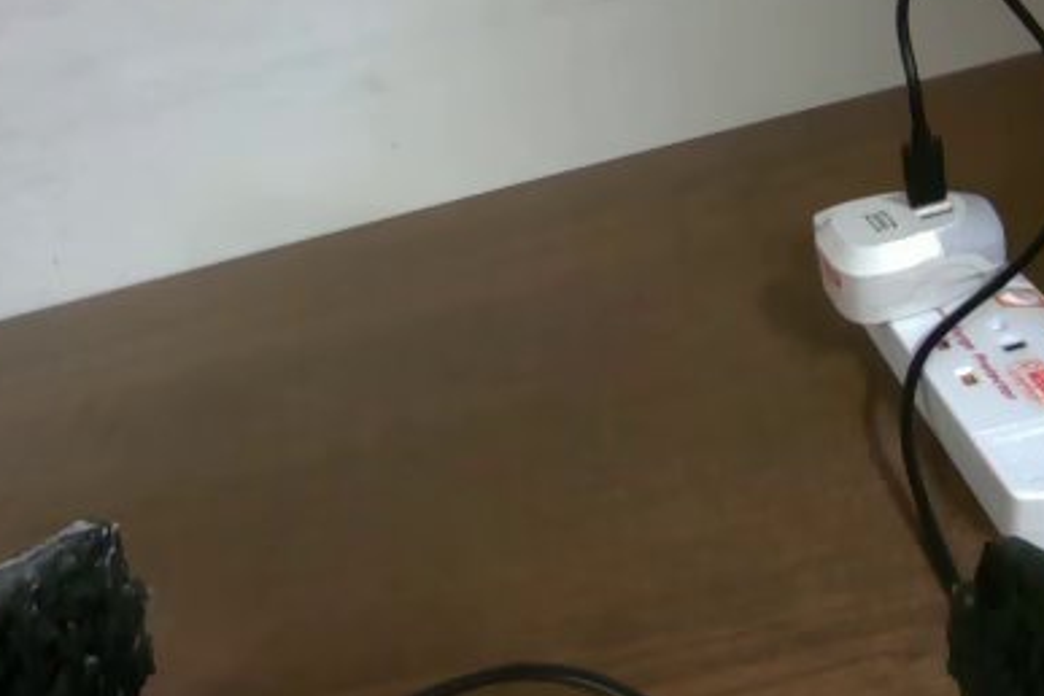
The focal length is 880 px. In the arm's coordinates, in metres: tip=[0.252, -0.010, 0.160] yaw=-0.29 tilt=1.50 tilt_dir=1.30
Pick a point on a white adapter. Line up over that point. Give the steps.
White adapter: pixel (907, 257)
Spot straight below the gripper: below the image
Offset right in the image ≈ 0.110 m
Offset up in the image ≈ 0.235 m
Image right, in the arm's axes = (cos(yaw), sin(yaw)) = (cos(-0.29), sin(-0.29)) = (0.958, -0.286)
Image up, in the arm's axes = (-sin(yaw), cos(yaw)) = (0.286, 0.958)
Move = offset right · image right + offset up · image up = 0.110 · (0.958, -0.286) + 0.235 · (0.286, 0.958) = (0.173, 0.194) m
Goal = tip + move = (0.252, -0.010) + (0.173, 0.194) = (0.425, 0.184) m
Length of the move = √(0.173² + 0.194²) = 0.260 m
Already lined up (within 0.02 m)? 0.260 ≥ 0.02, so no
